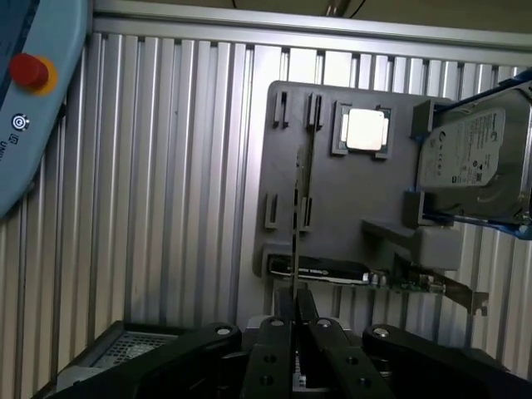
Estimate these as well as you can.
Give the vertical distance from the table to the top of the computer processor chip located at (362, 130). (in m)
Its top is 0.024m up.
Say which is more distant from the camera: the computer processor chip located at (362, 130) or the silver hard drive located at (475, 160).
The computer processor chip, I'd say.
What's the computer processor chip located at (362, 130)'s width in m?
It's about 0.053m across.
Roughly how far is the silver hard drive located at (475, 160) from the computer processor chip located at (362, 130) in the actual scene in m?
About 0.113m apart.
